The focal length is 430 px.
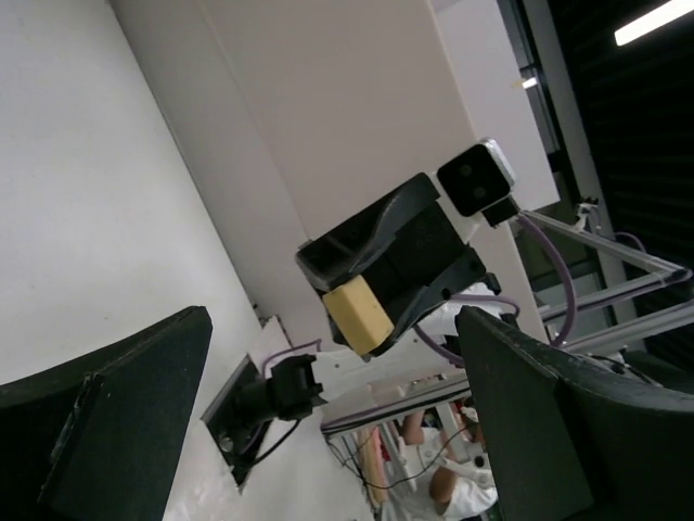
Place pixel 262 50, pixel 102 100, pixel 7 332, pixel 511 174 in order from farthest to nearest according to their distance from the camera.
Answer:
pixel 262 50 → pixel 102 100 → pixel 7 332 → pixel 511 174

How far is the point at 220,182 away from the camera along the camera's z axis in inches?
35.02

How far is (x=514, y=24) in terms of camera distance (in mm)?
3623

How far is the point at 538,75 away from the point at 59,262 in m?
4.159

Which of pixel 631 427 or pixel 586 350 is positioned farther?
pixel 586 350

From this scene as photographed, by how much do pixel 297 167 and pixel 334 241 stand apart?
2.131ft

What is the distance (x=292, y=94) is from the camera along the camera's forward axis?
842 mm

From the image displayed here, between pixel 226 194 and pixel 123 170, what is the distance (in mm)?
295

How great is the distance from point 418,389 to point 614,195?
3803 millimetres

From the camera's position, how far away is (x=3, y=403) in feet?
0.223

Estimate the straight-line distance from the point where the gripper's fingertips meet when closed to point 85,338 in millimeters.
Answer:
401

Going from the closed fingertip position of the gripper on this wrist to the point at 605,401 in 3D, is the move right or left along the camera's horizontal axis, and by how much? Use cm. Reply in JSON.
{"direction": "right", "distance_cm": 4.5}

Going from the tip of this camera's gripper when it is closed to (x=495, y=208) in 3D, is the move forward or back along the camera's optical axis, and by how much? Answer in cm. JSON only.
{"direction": "forward", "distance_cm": 14.7}

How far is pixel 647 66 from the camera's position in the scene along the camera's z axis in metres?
2.925

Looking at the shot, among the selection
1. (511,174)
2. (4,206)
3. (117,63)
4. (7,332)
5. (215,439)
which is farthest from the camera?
(117,63)

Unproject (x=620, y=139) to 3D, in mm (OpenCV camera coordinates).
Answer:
(2288, -1073, 3549)

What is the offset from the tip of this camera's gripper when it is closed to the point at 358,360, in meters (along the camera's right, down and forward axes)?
(0.018, 0.120, 0.464)

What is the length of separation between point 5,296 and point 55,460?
0.398m

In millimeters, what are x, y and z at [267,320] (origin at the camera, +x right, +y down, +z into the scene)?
(-183, 120, 940)

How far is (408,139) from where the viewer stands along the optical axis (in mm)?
839

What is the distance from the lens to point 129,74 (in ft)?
2.382

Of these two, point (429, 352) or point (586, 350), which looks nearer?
point (429, 352)

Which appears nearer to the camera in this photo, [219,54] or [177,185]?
[177,185]

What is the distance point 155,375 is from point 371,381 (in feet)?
1.746

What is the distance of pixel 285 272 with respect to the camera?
93.4cm

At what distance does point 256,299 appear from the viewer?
95.0 cm

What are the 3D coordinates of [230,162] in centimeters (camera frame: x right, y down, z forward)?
(-24.9, -21.7, 88.0)
